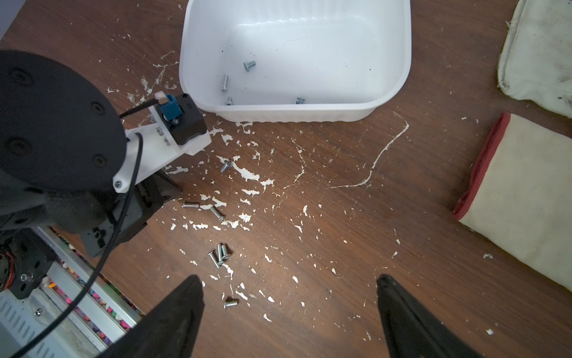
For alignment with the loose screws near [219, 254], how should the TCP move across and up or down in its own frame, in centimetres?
Shift 9 centimetres left and 11 centimetres down.

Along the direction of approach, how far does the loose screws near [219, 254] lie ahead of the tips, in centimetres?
Around 12 centimetres to go.

